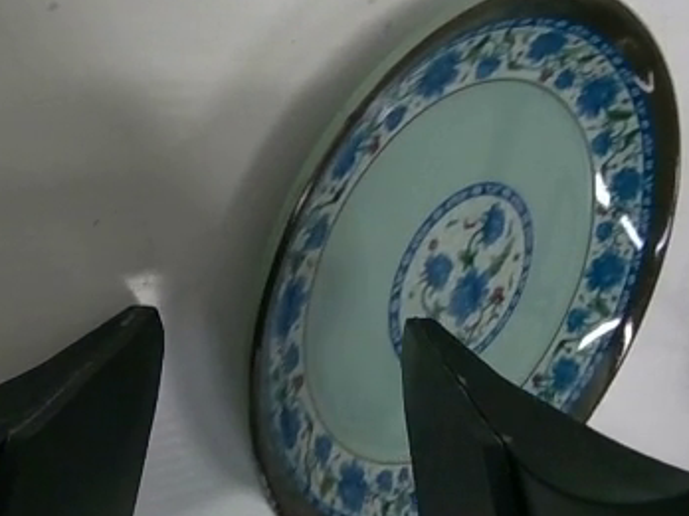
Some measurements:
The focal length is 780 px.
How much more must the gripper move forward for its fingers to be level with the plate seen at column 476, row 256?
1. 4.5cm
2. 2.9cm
1
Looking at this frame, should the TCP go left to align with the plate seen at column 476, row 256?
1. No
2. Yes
1
